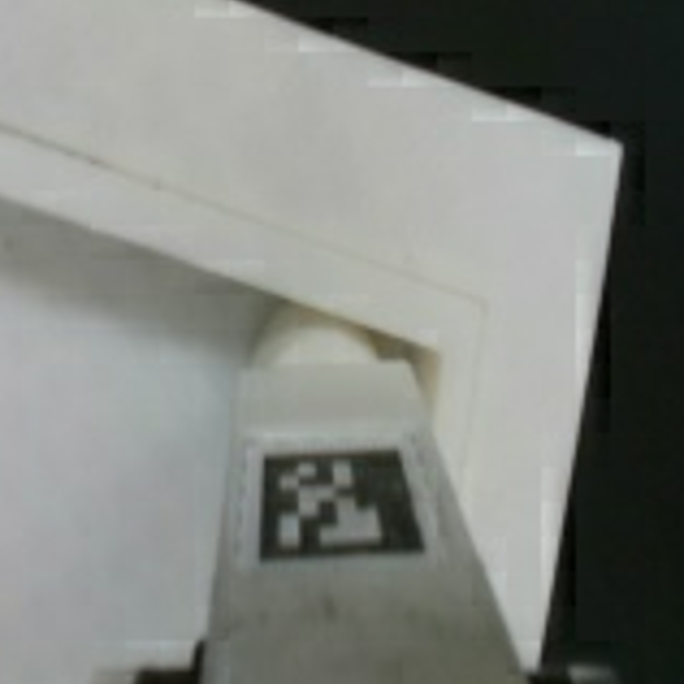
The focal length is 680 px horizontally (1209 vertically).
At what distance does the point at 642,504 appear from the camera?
6.44 inches

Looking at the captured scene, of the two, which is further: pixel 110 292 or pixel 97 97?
pixel 110 292

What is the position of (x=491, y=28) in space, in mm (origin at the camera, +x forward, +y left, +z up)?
(147, -32, 37)

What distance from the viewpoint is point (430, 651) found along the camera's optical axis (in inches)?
2.60

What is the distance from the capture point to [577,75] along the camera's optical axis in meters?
0.15

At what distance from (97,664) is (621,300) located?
129 millimetres

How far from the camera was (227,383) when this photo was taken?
0.15 meters

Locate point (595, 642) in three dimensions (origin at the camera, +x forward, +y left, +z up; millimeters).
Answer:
(167, -61, -41)

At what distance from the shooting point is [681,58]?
15.1 centimetres

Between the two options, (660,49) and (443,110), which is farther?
(660,49)

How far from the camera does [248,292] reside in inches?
5.87

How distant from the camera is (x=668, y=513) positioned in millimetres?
164

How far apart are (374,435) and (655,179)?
0.09 meters

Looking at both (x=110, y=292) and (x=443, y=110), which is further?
(x=110, y=292)

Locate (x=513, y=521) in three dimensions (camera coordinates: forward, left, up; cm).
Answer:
(13.2, -3.2, -1.9)

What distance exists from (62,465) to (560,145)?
11.1cm

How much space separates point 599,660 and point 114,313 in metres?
0.12

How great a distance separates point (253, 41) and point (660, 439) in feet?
0.35

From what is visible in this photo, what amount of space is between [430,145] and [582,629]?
0.09 m

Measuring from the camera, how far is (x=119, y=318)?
14.8cm

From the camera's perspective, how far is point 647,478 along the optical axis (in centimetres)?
16.3
